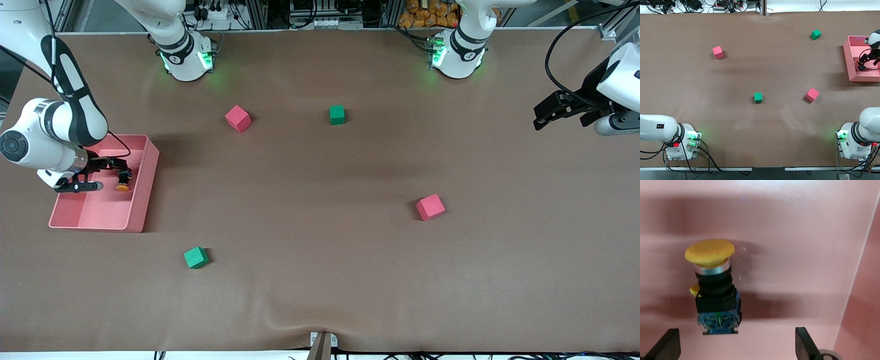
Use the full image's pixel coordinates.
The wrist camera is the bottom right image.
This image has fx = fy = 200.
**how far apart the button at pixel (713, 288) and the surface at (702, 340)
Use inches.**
3.5

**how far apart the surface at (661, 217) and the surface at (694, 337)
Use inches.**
5.1

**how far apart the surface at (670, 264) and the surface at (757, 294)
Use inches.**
3.4

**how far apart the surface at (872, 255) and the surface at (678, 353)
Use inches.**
6.8

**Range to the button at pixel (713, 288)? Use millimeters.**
158

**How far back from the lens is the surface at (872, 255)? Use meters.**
0.164

